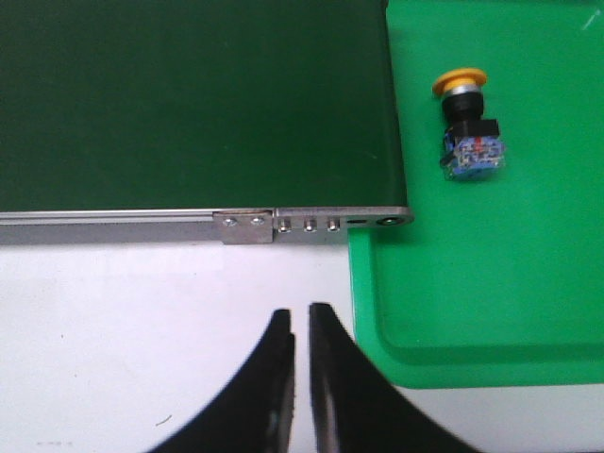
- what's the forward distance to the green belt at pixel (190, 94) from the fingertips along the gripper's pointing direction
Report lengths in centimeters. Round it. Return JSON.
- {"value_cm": 18}
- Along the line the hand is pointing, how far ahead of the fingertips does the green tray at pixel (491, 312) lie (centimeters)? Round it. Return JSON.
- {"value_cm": 17}
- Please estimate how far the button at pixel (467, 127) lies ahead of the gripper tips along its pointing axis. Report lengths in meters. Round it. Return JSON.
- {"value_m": 0.23}
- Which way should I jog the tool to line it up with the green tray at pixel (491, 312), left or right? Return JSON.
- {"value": "right"}
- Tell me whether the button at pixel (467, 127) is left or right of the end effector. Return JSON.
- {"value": "right"}
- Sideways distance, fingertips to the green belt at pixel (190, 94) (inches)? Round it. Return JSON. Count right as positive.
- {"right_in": -3}
